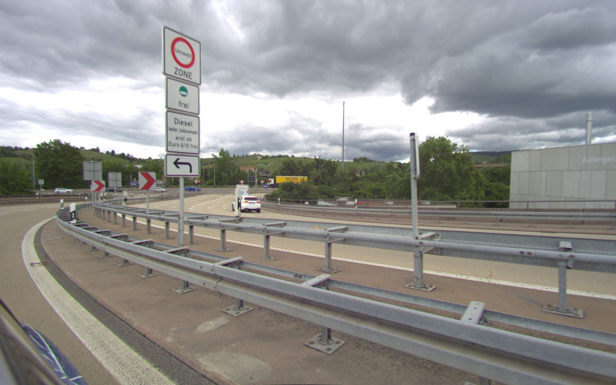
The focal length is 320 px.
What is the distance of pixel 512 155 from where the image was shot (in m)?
64.6

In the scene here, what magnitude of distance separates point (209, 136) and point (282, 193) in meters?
62.3

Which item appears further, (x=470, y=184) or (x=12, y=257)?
(x=470, y=184)

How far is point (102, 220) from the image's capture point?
1334 centimetres

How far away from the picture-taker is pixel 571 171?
52519mm

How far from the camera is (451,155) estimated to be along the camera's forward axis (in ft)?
191

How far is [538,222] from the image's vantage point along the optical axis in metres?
14.6

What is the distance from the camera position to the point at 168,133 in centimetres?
578

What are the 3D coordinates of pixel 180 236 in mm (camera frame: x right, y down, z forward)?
(-3260, 1156, 8482)

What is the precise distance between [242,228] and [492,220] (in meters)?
14.0

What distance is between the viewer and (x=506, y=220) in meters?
15.3

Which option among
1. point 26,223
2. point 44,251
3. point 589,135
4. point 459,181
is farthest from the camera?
point 589,135

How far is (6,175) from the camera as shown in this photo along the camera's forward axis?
221 feet

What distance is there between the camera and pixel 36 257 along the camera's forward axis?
7854mm

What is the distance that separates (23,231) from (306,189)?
5807cm

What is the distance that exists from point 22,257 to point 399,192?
201 feet

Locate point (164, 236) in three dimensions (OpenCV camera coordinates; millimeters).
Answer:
(-3599, 1137, 8307)

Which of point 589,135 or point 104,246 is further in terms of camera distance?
point 589,135

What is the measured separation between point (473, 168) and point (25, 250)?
6331 cm

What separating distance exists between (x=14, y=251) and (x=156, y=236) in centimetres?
391

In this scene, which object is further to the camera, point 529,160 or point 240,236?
point 529,160

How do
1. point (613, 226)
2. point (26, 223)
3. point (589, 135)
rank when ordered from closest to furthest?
point (613, 226)
point (26, 223)
point (589, 135)

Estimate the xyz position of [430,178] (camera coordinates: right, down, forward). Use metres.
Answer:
(24.21, -2.36, 61.06)
